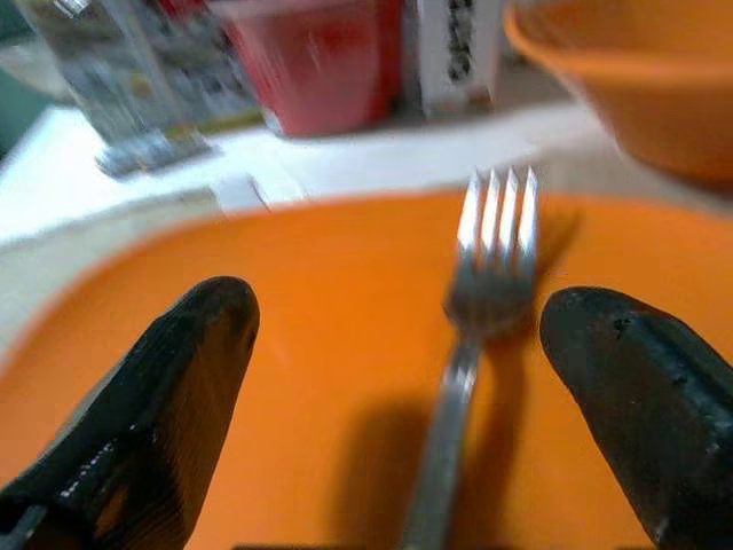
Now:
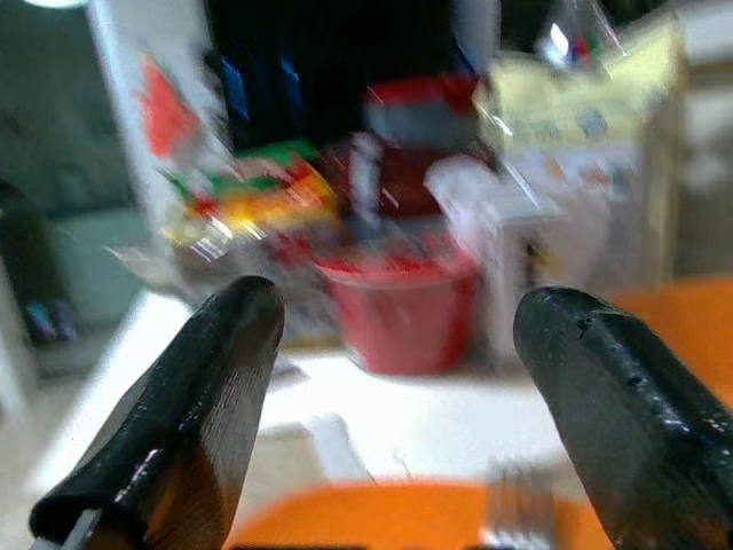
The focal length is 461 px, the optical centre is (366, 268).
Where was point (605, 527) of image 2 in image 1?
on the gripper
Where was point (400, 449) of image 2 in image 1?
[314, 194]
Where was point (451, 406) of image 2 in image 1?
[376, 154]
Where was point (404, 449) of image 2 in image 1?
[319, 194]
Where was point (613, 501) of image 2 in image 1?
on the gripper
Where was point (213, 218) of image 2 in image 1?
out of view
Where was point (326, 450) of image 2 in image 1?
[234, 204]
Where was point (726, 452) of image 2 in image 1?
on the gripper
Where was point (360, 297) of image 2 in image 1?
[259, 35]
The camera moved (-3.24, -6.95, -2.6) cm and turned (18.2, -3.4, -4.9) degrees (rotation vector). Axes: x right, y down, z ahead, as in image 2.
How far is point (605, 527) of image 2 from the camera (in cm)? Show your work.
Same point in image 1: it moves with the camera, so can't triangulate
Depth by eye ≈ 7.4 cm
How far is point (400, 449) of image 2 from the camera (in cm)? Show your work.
Same point in image 1: (314, 194)
Lens distortion: small
Corrected for the turn = (314, 194) rotated by (-18.2, 3.4, 4.9) degrees = (342, 339)
Shift in y = 339 - 449 = -110 px
Pixels from centre = 339 - 268 = 71 px
Depth = (focal length * move down - pixels from centre * move ahead) / shift = (461 * (-6.95) - 71 * (-2.6)) / (-110) = (-3203.95 - (-184.6)) / (-110) = -3019.35 / (-110) = 27.4 cm
